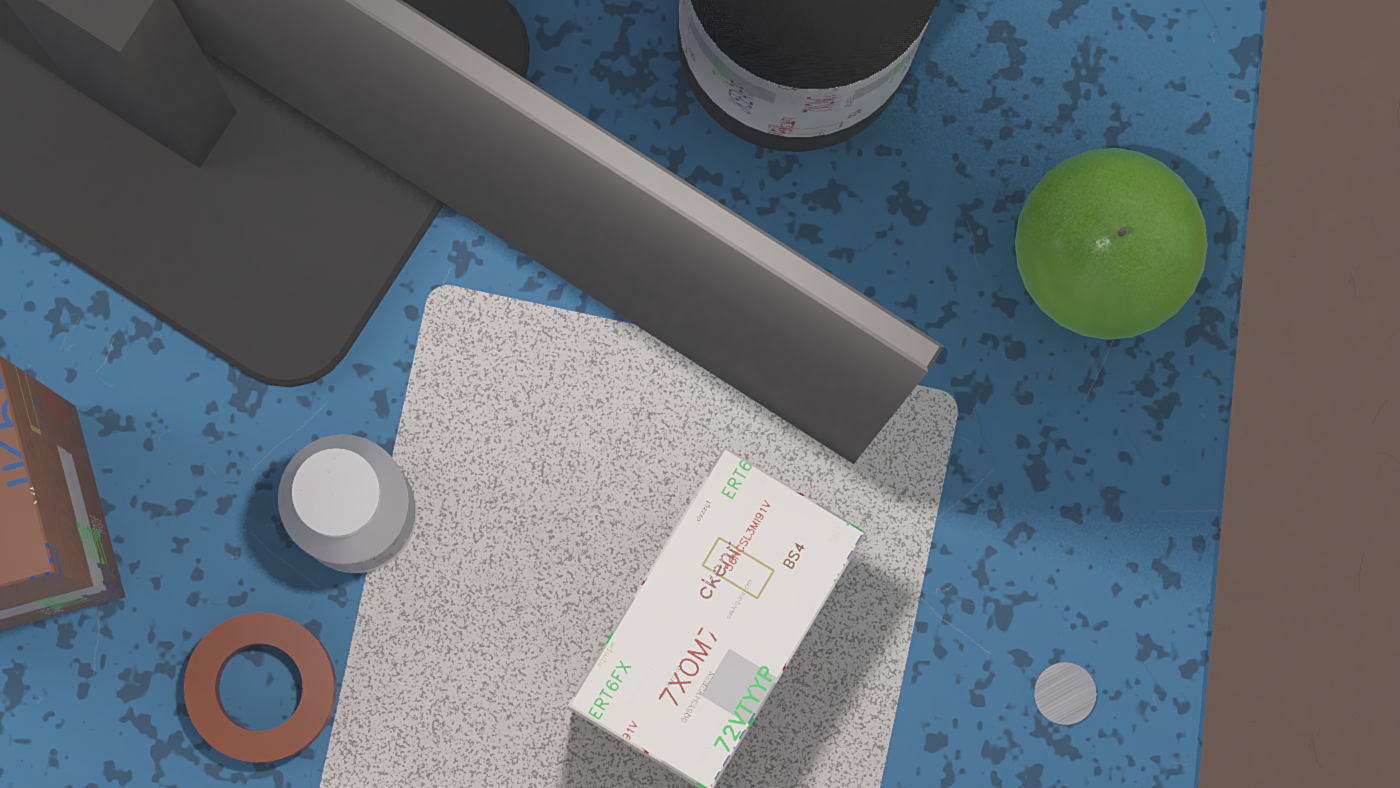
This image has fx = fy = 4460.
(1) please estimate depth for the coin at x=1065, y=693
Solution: roughly 165 cm
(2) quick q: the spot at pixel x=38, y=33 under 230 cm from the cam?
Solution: yes
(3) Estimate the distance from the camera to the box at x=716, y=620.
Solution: roughly 149 cm
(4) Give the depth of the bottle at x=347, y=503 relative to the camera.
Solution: roughly 153 cm
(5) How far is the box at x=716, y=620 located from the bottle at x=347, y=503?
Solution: roughly 14 cm
